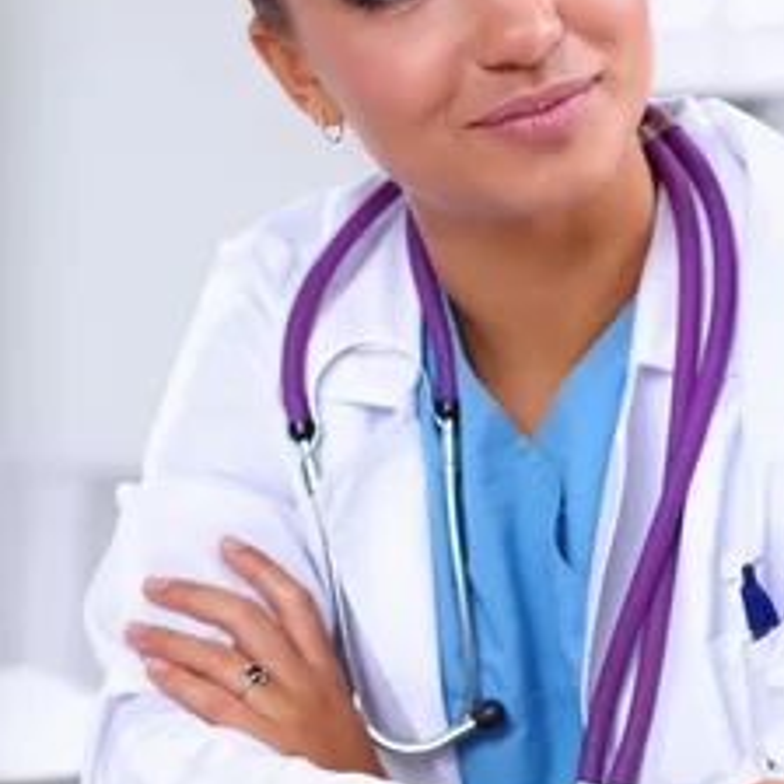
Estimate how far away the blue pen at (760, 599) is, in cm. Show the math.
Edge pixels: (741, 567), (771, 633)
Real size parallel to the image plane ~ 3.4 cm
Size in the image = sqrt((771 - 741)**2 + (633 - 567)**2) = 72 px
Focal length ~ 2610 px
Depth = focal length * real size / size in the image = 2610 * 3.4 / 72 = 123.2 cm
